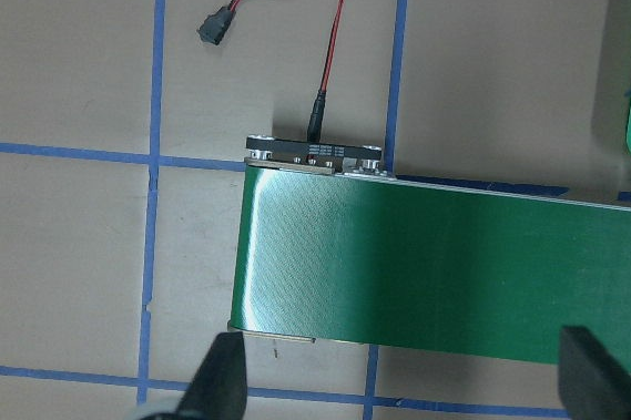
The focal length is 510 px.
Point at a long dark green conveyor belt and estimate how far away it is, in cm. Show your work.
Pixel: (410, 265)
Endpoints: (469, 354), (486, 193)
Apparent size = √((486 - 469)² + (354 - 193)²) = 162 px
Actual size ≈ 14.6 cm
Distance = focal length × actual size / apparent size = 510 × 14.6 / 162 = 46.0 cm
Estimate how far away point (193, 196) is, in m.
0.529
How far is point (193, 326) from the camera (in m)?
0.541
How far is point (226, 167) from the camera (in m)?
0.527
